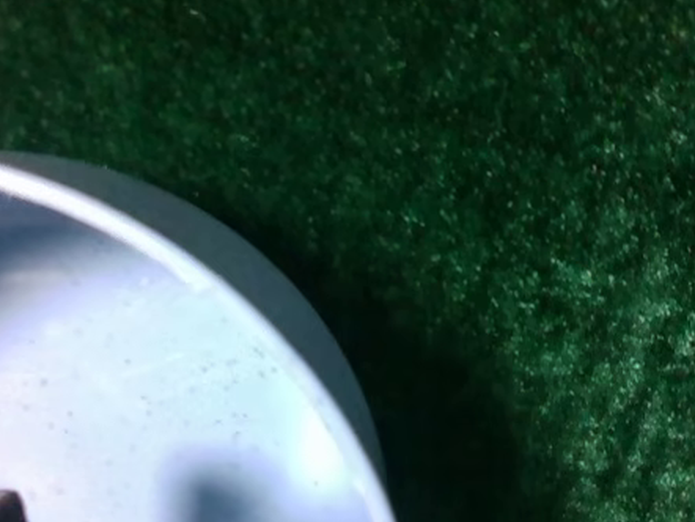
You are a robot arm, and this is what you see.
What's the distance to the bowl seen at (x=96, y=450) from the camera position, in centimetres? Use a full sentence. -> In camera coordinates, the bowl seen at (x=96, y=450) has a depth of 16 centimetres.
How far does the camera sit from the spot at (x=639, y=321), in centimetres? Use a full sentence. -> The spot at (x=639, y=321) lies at roughly 16 centimetres from the camera.
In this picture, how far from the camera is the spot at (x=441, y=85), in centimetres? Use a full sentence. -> The spot at (x=441, y=85) sits 15 centimetres from the camera.
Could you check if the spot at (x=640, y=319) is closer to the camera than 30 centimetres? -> yes
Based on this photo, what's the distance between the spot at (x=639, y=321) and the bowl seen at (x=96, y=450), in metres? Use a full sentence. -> The Euclidean distance from the spot at (x=639, y=321) to the bowl seen at (x=96, y=450) measures 0.09 metres.
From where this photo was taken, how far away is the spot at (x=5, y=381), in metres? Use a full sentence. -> The depth of the spot at (x=5, y=381) is 0.16 metres.
